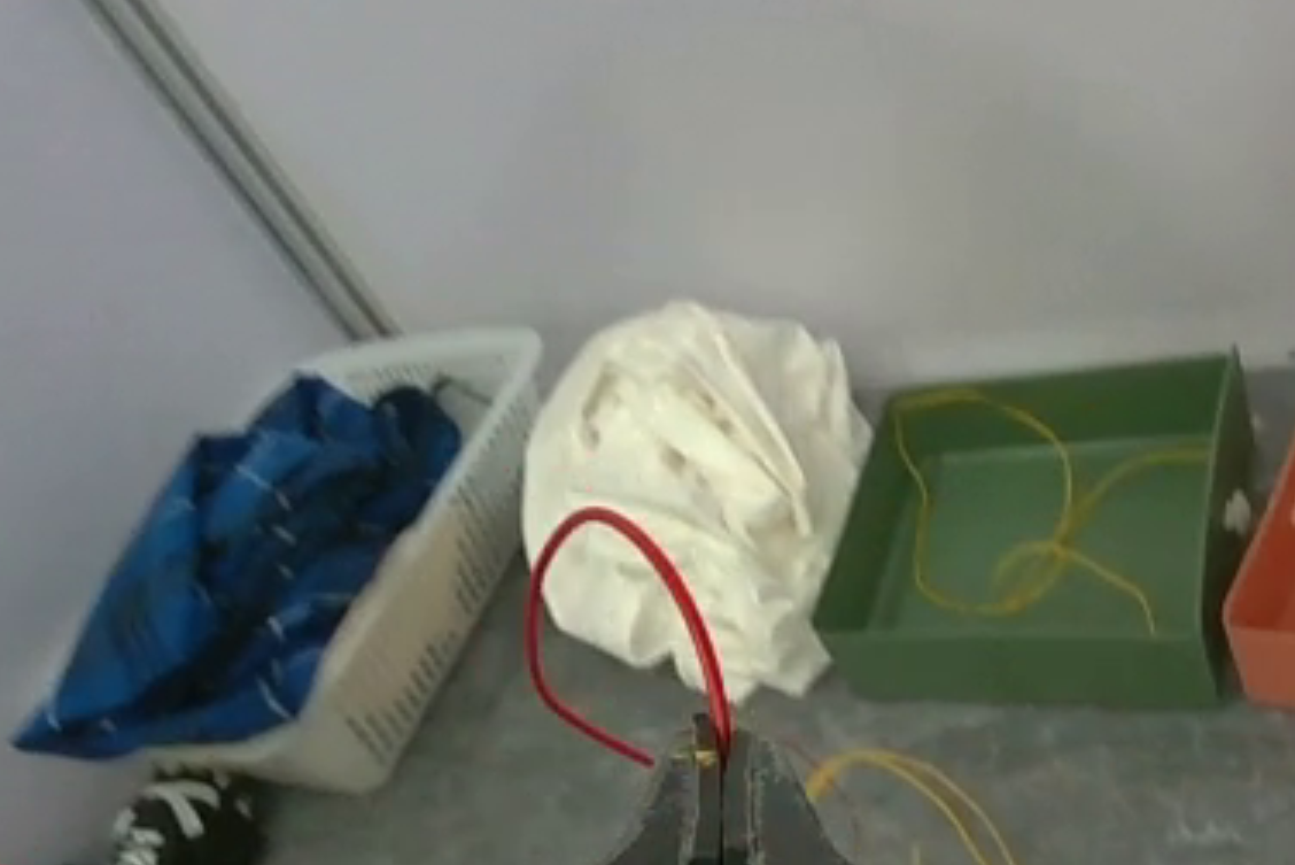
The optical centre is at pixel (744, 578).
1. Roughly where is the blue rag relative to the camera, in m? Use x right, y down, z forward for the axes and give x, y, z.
(-0.258, -0.035, 0.749)
